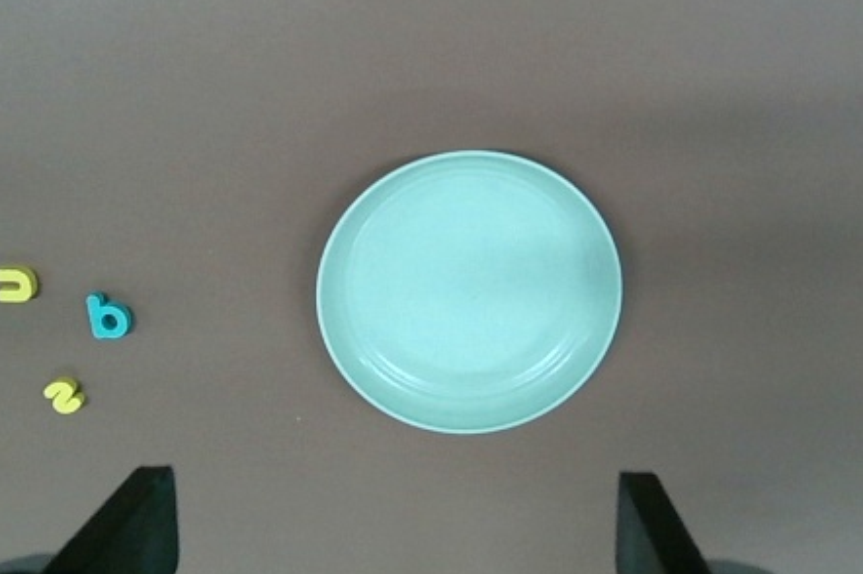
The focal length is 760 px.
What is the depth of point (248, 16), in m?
0.458
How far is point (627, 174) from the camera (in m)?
0.496
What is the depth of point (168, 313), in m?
0.513
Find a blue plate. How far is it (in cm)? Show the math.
Pixel: (469, 299)
Edge pixels: (317, 291), (621, 291)
Span in the image = 621 - 317 = 304 px
Real span: about 19.9 cm
Depth = focal length * real span / span in the image = 760 * 19.9 / 304 = 49.7 cm
